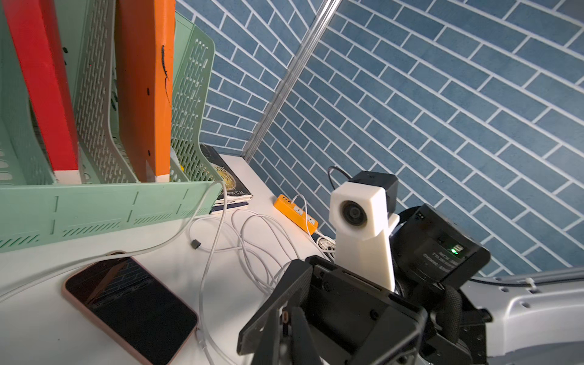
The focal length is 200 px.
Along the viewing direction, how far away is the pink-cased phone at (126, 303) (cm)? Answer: That's 24.6 cm.
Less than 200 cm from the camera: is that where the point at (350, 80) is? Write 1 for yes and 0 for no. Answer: 1
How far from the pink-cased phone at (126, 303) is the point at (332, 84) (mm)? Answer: About 714 mm apart.
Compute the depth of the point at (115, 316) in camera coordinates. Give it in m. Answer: Maybe 0.231 m.
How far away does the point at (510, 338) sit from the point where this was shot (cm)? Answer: Around 19.3 cm.
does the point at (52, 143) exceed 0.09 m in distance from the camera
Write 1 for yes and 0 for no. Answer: 1
